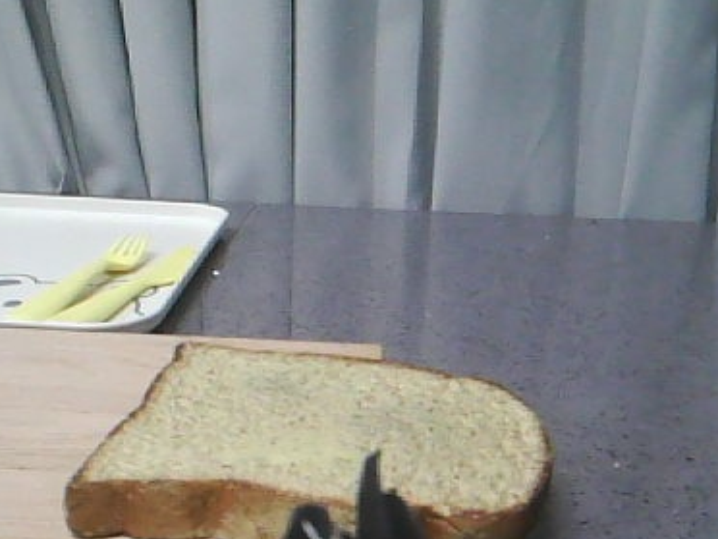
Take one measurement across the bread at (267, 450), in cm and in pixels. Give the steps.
True size ~ 14.0 cm
Edges: (108, 437), (548, 474)
Size in the image = sqrt((548 - 108)**2 + (474 - 437)**2) = 442 px
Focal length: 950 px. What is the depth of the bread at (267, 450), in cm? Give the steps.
Distance = focal length * true size / size in the image = 950 * 14.0 / 442 = 30.1 cm
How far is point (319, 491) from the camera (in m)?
0.276
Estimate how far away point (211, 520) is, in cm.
28.2
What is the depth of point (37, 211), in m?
0.704
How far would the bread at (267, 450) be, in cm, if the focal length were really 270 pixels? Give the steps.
Distance = focal length * true size / size in the image = 270 * 14.0 / 442 = 8.6 cm
